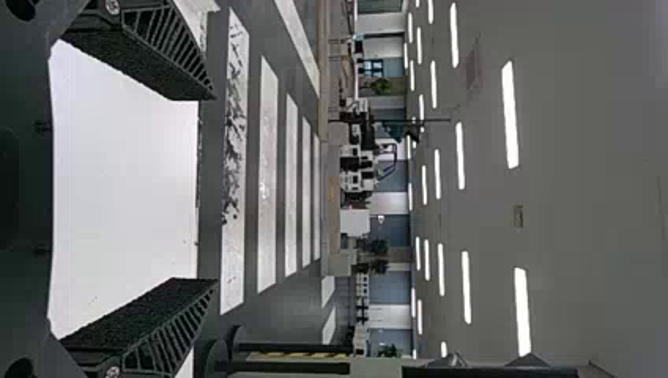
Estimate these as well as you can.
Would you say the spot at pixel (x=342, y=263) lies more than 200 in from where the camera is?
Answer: yes
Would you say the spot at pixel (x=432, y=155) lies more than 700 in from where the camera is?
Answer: no
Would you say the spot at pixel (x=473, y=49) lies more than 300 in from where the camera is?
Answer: no
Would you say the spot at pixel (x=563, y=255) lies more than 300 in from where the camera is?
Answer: no
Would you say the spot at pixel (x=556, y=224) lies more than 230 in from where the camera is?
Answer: no
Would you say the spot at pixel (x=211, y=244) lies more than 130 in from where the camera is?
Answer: no
